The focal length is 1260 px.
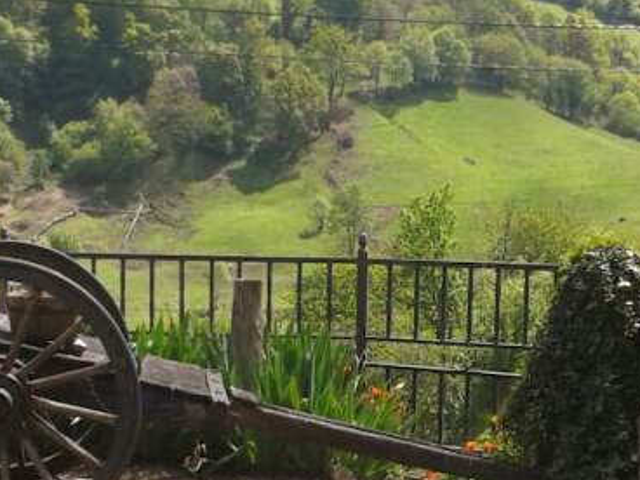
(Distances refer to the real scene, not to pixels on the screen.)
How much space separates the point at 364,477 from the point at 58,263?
1611mm

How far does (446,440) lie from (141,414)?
3572 millimetres

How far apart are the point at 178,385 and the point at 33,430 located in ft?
1.73

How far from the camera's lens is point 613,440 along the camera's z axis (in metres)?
4.84

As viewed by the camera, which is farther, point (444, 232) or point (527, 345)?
point (444, 232)

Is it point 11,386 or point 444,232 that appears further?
point 444,232

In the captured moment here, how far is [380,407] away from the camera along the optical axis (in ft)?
19.0

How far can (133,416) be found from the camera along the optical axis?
4.31 meters

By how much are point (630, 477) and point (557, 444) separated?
0.30 metres

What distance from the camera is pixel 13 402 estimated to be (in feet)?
14.0

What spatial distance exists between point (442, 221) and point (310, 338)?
39.0 meters

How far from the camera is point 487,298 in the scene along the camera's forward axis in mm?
38389

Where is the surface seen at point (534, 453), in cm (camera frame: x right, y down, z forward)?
(85, 85, 505)

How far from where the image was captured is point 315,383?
5.71 meters

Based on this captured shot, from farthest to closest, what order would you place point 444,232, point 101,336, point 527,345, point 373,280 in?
1. point 444,232
2. point 373,280
3. point 527,345
4. point 101,336

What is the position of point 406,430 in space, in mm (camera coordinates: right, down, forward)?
(414, 916, 6094)

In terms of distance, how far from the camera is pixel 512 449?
5211 millimetres

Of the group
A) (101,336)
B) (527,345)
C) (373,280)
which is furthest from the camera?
(373,280)

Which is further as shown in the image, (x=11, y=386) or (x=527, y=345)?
(x=527, y=345)

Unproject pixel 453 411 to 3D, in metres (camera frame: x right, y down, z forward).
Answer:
(1.90, 2.44, 18.06)

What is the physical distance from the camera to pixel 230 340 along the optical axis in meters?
5.94

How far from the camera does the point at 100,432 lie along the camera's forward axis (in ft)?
17.4

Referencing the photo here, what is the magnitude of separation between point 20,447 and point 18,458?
23cm
